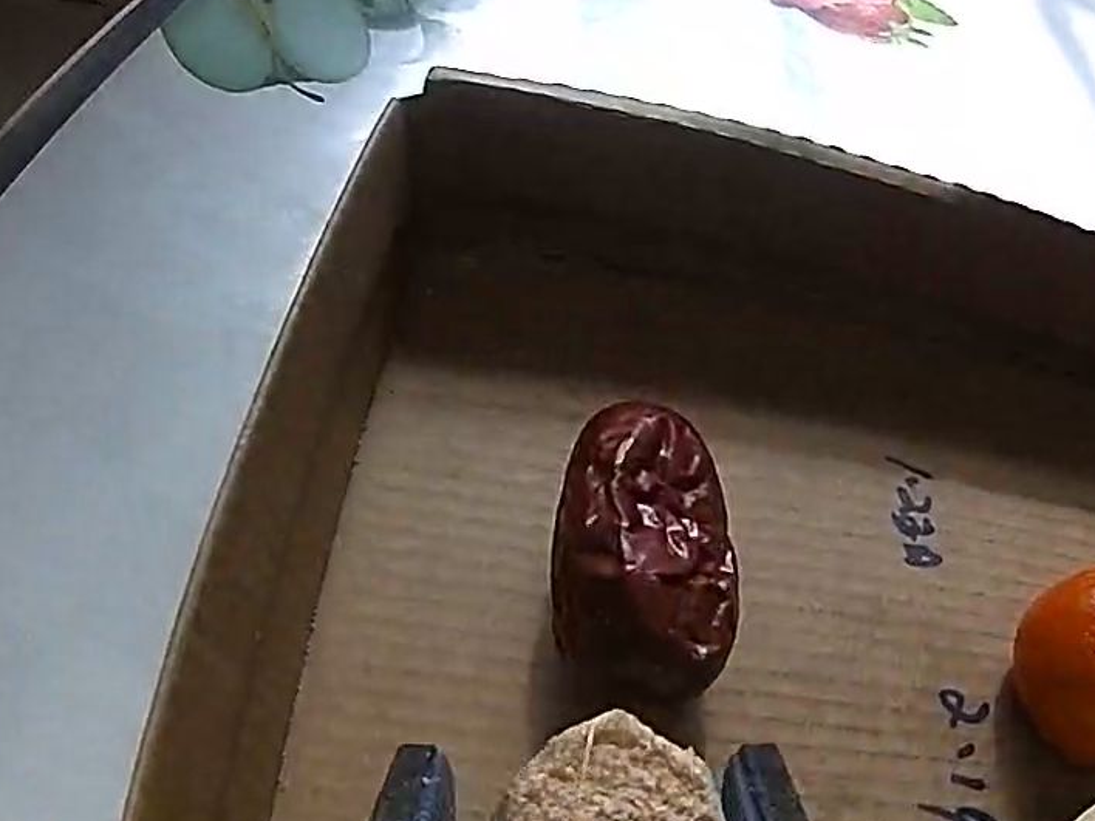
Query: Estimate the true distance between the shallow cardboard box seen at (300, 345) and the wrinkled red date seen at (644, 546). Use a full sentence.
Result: The straight-line distance between the shallow cardboard box seen at (300, 345) and the wrinkled red date seen at (644, 546) is 5.2 cm.
